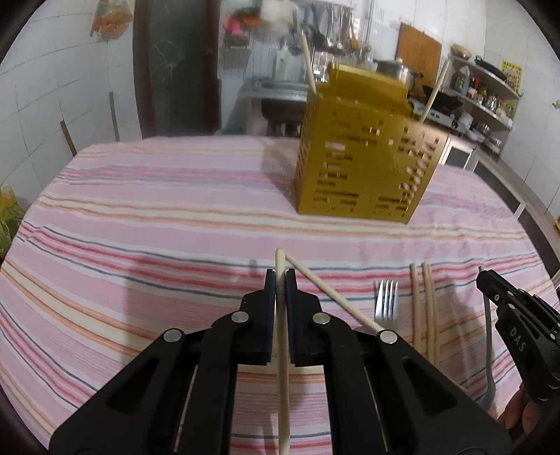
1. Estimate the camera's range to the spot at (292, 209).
23.9 centimetres.
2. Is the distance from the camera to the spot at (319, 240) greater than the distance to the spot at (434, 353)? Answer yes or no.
yes
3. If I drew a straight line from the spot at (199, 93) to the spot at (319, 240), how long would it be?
~145.9 centimetres
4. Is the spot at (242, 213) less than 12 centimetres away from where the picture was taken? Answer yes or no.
no
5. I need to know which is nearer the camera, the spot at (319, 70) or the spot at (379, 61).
It looks like the spot at (379, 61) is nearer.
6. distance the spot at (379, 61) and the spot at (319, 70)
Estimated: 38.8 centimetres.
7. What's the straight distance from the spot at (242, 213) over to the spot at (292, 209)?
I get 5.6 centimetres.
